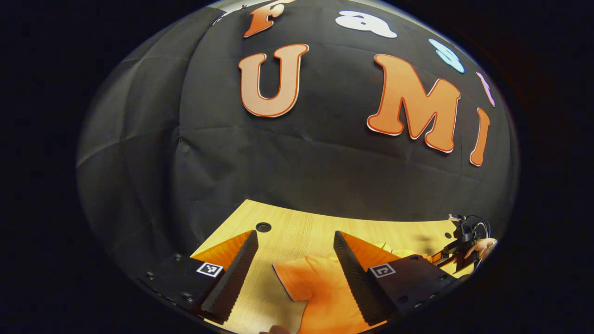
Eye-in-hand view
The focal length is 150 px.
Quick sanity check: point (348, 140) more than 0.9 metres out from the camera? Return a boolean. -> False
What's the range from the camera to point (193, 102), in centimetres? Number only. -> 43
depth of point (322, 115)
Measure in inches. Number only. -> 16
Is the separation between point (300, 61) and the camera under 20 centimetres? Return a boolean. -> False
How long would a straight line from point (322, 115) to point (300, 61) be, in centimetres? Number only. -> 22
